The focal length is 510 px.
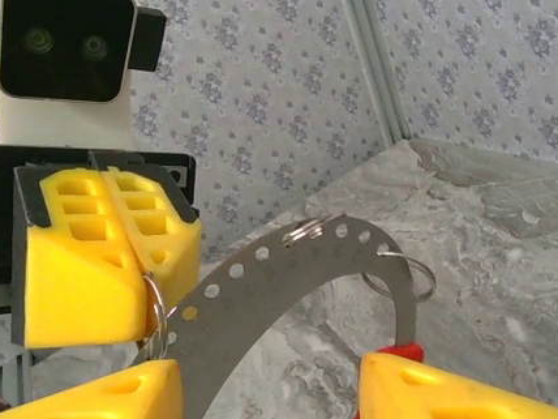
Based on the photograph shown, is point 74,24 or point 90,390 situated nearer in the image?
point 90,390

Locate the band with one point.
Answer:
(277, 266)

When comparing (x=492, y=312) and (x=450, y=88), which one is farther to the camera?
(x=450, y=88)

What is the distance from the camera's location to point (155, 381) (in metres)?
0.081

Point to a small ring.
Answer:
[159, 310]

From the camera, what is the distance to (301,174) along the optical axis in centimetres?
91.2

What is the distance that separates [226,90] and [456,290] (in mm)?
467

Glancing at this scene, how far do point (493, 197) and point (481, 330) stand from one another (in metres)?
0.237

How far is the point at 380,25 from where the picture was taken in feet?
2.858

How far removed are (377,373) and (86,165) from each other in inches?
5.40

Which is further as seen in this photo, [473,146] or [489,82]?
[473,146]

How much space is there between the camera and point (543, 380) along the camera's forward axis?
42.3 centimetres

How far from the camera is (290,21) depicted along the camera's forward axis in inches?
32.60

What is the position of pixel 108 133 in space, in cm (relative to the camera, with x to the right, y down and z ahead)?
(-6.6, -2.9, 19.4)

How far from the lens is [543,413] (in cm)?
7.1

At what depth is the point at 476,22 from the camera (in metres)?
0.703

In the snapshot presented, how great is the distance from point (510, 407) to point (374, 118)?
3.010ft

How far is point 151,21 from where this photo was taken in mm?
182

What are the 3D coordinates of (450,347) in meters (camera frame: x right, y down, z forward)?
(0.160, 0.129, 0.486)
